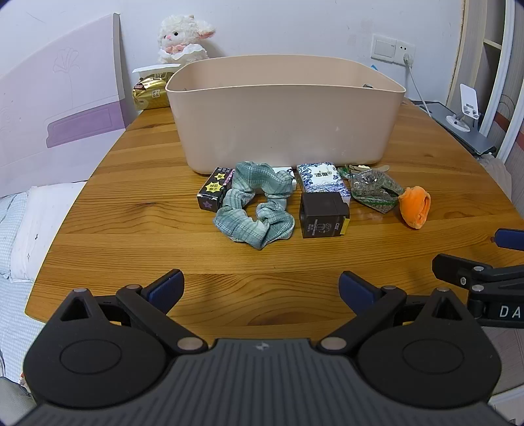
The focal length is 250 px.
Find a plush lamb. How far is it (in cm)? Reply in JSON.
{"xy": [180, 34], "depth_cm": 47.3}
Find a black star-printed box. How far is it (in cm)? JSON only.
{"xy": [210, 197], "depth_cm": 24.7}
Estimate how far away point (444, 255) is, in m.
0.135
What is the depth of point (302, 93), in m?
0.220
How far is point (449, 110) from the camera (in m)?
0.655
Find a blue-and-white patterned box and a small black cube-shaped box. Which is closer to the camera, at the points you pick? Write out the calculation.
Blue-and-white patterned box: pixel (317, 176), depth ≈ 26.8 cm
Small black cube-shaped box: pixel (324, 215), depth ≈ 21.5 cm
Depths: 21.5 < 26.8
Closer: small black cube-shaped box
